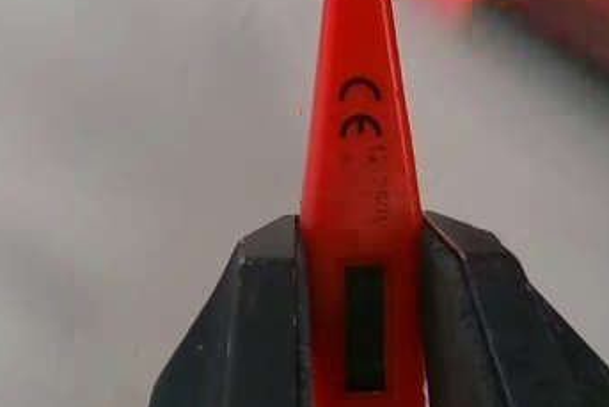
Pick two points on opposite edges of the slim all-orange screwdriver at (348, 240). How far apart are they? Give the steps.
True size ≈ 1.5 cm
Edges: (302, 241), (418, 239)
Size in the image = √((418 − 302)² + (241 − 239)²) = 116 px
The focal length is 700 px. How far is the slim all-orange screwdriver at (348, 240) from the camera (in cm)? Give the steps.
Depth = focal length × true size ÷ size in the image = 700 × 1.5 ÷ 116 = 9.1 cm
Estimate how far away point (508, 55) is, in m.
0.17
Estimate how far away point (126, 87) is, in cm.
17.8
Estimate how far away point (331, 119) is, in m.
0.09
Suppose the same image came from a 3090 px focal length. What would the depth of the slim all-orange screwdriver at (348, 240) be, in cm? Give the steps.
Depth = focal length × true size ÷ size in the image = 3090 × 1.5 ÷ 116 = 40.0 cm
